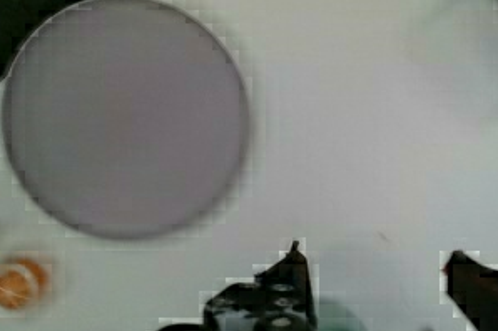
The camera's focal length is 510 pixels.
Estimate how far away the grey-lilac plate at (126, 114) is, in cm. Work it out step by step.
True size ~ 24.8 cm
Edges: (2, 117), (248, 117)
Size in the image = 248 - 2 = 246 px
Depth = focal length * true size / size in the image = 510 * 24.8 / 246 = 51.4 cm
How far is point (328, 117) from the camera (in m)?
0.54
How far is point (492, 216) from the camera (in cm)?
53.5
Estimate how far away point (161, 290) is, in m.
0.54
